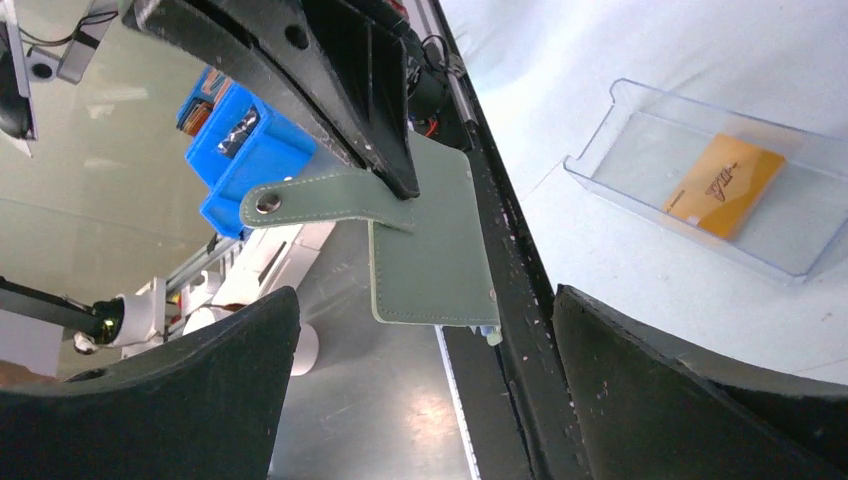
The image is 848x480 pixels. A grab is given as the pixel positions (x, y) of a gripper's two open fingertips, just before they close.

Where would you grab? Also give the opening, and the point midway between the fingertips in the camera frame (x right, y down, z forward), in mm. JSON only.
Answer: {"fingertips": [[677, 172], [772, 214]], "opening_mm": 80, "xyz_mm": [252, -43, 365]}

